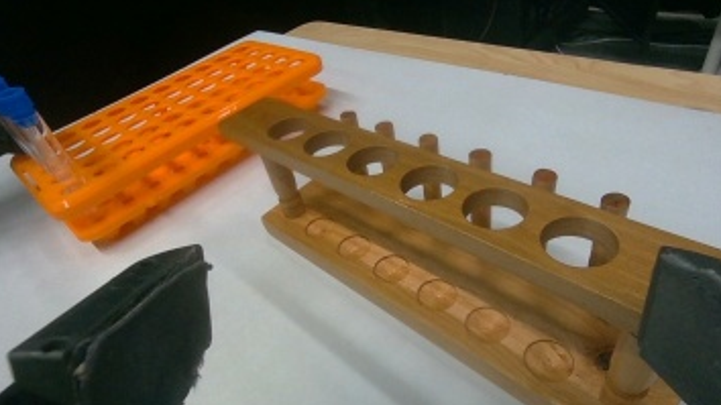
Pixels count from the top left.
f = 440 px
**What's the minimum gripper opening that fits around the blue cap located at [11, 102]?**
19 mm

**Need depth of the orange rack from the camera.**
324 mm

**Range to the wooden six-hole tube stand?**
222 mm

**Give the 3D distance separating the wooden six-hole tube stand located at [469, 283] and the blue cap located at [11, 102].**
276 mm

